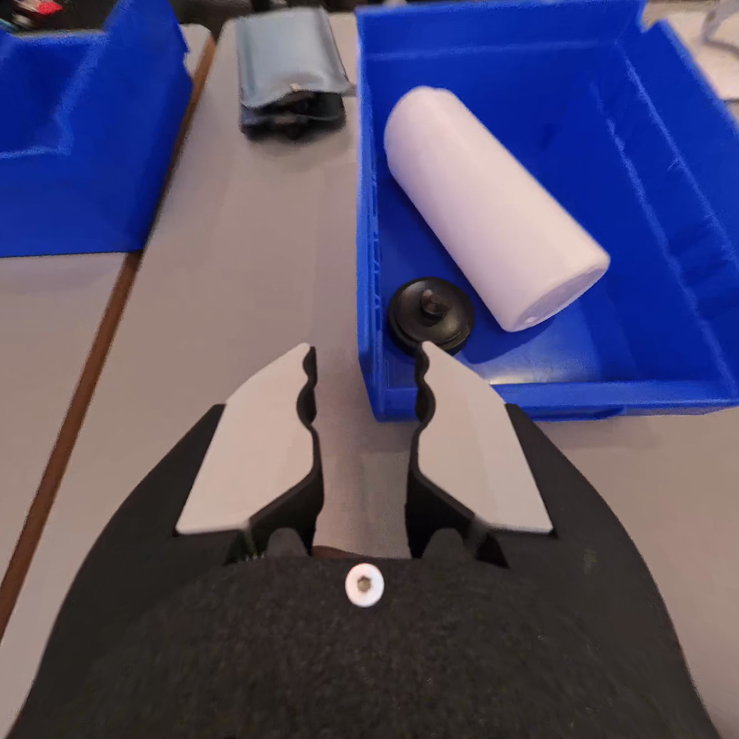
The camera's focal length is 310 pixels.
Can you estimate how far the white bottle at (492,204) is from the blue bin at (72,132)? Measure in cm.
30.1 centimeters

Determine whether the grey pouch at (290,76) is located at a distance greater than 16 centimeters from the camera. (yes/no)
Yes

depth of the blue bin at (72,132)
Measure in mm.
222 millimeters

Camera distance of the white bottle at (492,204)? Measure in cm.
20.3 centimeters

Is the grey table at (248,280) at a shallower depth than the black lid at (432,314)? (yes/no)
No

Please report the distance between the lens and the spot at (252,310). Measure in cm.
26.2 centimeters

